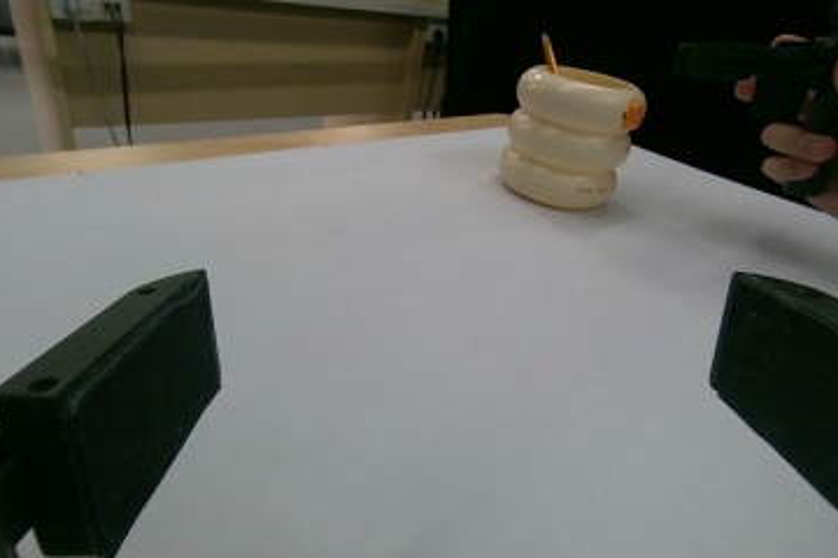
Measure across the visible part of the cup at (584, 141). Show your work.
Physical span ≈ 9.6 cm
Edges: (508, 124), (626, 151)
Span in the image = √((626 − 508)² + (151 − 124)²) = 121 px
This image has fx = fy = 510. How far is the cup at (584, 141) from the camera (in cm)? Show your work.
Depth = focal length × physical span ÷ span in the image = 510 × 9.6 ÷ 121 = 40.5 cm
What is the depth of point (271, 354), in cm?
22.3
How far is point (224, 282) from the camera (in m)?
0.264
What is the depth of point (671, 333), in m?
0.290
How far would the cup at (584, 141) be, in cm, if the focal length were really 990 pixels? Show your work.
Depth = focal length × physical span ÷ span in the image = 990 × 9.6 ÷ 121 = 78.5 cm
